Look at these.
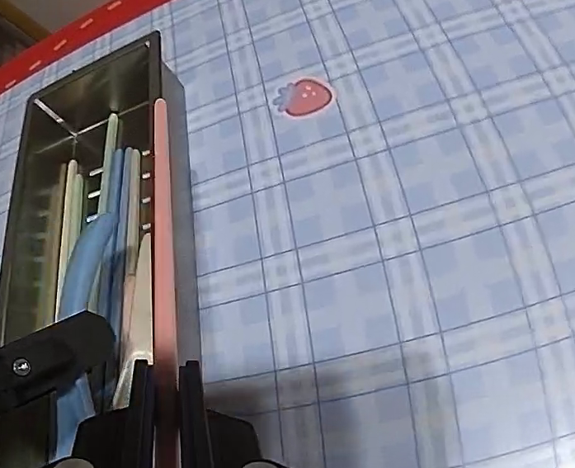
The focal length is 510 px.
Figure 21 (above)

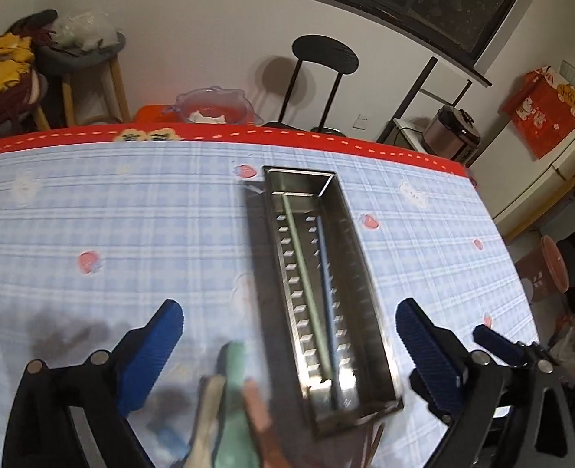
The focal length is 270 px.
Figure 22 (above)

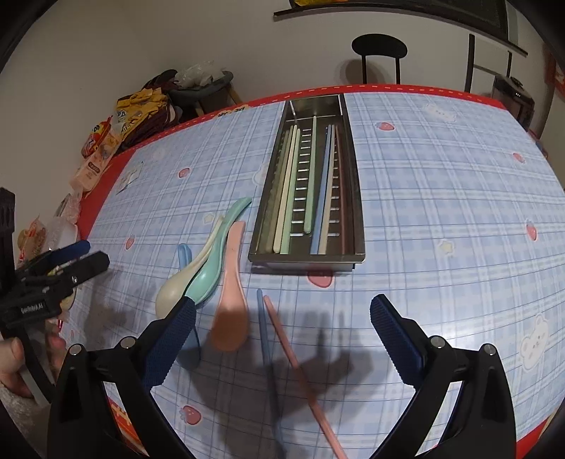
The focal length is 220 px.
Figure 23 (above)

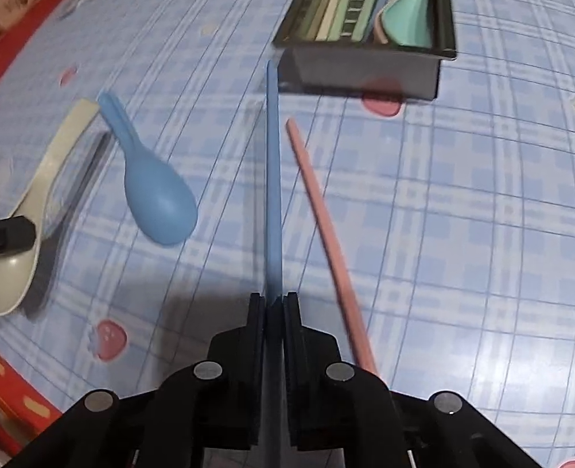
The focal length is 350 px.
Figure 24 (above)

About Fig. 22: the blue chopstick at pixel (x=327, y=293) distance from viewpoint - 28 cm
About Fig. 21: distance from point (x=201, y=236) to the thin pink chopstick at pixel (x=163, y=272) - 10 cm
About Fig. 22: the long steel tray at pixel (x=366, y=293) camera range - 26 cm
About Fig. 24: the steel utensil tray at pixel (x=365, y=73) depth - 18 cm
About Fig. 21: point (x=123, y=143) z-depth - 29 cm
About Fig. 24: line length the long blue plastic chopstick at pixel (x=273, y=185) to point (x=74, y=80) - 28 cm
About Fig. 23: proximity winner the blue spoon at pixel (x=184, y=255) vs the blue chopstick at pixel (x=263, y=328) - the blue chopstick
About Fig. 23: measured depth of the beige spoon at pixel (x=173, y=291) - 22 cm
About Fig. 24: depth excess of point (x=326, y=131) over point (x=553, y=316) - 6 cm
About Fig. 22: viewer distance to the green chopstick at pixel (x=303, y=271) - 29 cm
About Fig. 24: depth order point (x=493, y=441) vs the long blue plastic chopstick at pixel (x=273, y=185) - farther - the long blue plastic chopstick at pixel (x=273, y=185)
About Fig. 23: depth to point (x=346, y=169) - 25 cm
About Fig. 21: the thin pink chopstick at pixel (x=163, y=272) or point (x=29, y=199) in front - the thin pink chopstick at pixel (x=163, y=272)
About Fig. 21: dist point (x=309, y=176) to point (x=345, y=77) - 6 cm
